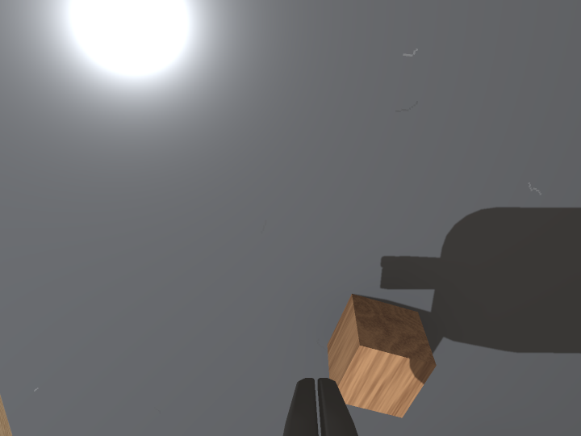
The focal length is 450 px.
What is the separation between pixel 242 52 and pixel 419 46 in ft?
0.218

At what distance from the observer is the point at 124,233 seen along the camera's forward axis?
21.1 centimetres

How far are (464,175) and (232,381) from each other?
16.5 cm

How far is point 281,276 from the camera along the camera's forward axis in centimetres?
22.0

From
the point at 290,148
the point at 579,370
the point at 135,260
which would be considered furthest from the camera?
the point at 579,370

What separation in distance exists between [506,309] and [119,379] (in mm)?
212

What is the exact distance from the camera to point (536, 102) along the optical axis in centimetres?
17.8

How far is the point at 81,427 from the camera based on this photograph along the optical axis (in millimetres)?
276

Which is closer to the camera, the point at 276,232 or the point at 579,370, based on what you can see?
the point at 276,232

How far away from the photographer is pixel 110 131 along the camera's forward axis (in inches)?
7.39

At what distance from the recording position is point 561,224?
0.203 metres

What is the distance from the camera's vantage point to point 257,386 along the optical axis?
25.6 centimetres

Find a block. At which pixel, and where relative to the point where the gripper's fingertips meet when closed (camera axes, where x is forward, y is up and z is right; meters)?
(379, 356), offset (0.051, -0.007, 0.030)

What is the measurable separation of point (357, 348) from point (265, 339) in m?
0.063

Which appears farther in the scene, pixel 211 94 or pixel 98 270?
pixel 98 270

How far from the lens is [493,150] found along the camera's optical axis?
0.187 metres

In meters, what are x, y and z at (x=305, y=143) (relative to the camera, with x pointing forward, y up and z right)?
(0.188, 0.031, 0.006)

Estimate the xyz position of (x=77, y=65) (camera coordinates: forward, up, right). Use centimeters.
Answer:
(17.6, 5.9, -8.3)
